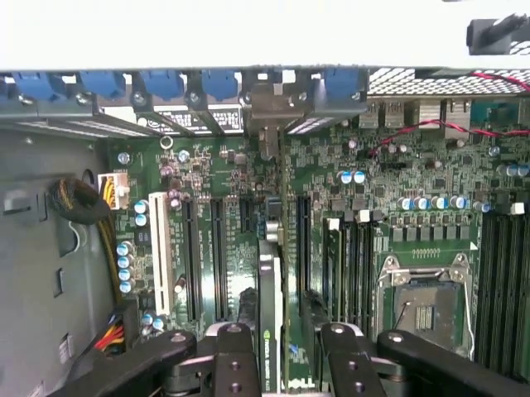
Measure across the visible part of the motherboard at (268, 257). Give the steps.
Physical size ≈ 30.0 cm
Edge pixels: (119, 266), (520, 244)
Size in the image = √((520 - 119)² + (266 - 244)²) = 402 px
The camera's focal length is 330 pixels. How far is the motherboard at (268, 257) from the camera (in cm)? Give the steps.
Distance = focal length · physical size / size in the image = 330 · 30.0 / 402 = 24.6 cm
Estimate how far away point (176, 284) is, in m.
0.233
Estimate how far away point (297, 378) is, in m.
0.252
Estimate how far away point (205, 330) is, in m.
0.242
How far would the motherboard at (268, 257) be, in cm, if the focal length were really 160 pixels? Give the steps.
Distance = focal length · physical size / size in the image = 160 · 30.0 / 402 = 11.9 cm
